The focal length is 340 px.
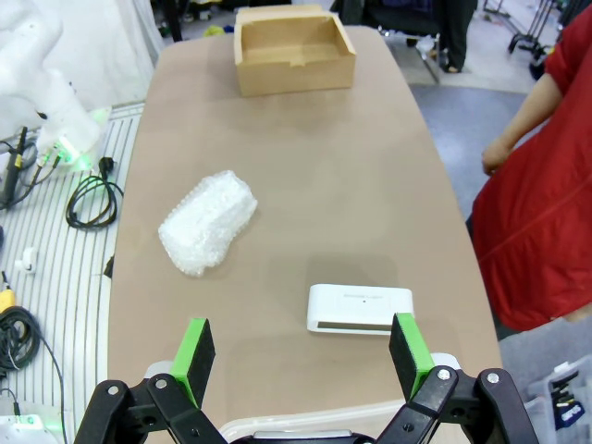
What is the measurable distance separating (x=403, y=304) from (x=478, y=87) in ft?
8.08

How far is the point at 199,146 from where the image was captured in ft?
2.02

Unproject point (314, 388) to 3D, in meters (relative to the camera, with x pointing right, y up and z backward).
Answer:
(0.025, -0.213, -0.421)

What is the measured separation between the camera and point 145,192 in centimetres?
56.8

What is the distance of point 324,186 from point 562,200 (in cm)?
40.9

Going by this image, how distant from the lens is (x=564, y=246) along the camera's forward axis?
42.7 cm

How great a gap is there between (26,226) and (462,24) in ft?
8.79

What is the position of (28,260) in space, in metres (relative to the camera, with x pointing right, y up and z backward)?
(-0.625, -0.072, -0.607)

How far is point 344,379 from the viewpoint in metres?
0.43

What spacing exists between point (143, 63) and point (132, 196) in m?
1.63

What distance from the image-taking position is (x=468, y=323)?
1.497 feet

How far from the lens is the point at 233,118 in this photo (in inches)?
25.43

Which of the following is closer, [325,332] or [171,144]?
[325,332]

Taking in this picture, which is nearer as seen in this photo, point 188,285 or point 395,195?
point 188,285

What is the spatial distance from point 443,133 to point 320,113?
157.2 centimetres

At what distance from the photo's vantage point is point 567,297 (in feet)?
1.50

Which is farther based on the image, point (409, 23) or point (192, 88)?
point (409, 23)

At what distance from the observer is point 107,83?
1.67 meters

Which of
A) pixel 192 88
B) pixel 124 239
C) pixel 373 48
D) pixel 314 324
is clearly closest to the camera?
pixel 314 324

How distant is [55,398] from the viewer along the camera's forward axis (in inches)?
19.81

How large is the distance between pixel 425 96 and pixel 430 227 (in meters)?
1.89

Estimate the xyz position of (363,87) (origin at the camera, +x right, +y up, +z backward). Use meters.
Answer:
(0.148, 0.313, -0.691)

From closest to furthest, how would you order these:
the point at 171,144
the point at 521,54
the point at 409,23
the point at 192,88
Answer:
the point at 171,144, the point at 192,88, the point at 409,23, the point at 521,54
